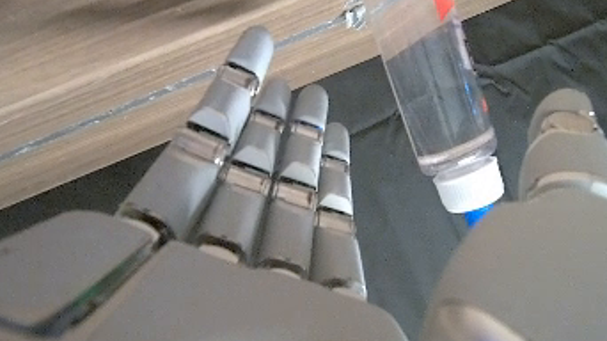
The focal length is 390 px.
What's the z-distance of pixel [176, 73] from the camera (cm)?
26.4 centimeters
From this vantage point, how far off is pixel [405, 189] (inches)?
22.7 inches
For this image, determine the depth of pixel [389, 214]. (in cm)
58.1 centimeters
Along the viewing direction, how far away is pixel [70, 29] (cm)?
15.8 centimeters
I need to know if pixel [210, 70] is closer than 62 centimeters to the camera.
yes
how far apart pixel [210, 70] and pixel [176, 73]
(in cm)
3.1 centimeters
